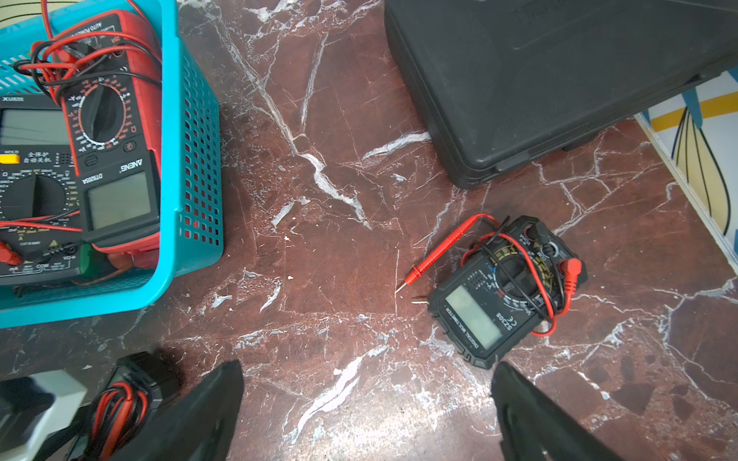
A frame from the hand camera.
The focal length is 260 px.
Q: Is a small leftward camera yaw a good way to centre the basket at (190, 244)?
A: yes
Q: In a left-right mirrored copy of the photo, which side of the black multimeter at (480, 308) is the red-cased multimeter at (111, 106) on, left or right?
A: right
Q: If the image is read out row by row starting from the top, is the red-cased multimeter at (111, 106) reached before the black multimeter at (480, 308)?
A: yes
Q: Splitting the photo into two halves along a vertical line through the gripper, is the black multimeter at (480, 308) found in the right or left part?
A: right
Q: Which direction, right or left, in the camera's frame, would you tell someone to slide the gripper so it sits level with the red-cased multimeter at (111, 106) side to side?
A: left
Q: If this photo were cropped to just its right half, would most of the basket at (190, 244) survive the crop?
A: no
